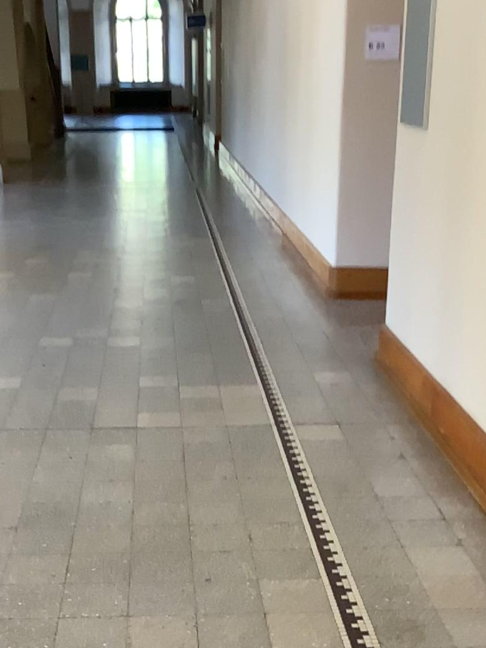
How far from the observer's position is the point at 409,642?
2719mm

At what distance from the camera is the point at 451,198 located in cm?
425

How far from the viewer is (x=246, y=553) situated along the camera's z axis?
3.23 metres

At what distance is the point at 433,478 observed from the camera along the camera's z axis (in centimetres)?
387

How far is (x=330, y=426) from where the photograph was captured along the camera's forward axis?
4372mm

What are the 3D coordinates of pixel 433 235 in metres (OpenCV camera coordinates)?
(0.84, -0.39, 4.52)

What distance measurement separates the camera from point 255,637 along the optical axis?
2.74 m

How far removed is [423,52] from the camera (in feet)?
15.2

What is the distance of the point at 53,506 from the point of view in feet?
11.6

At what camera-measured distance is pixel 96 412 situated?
14.7ft
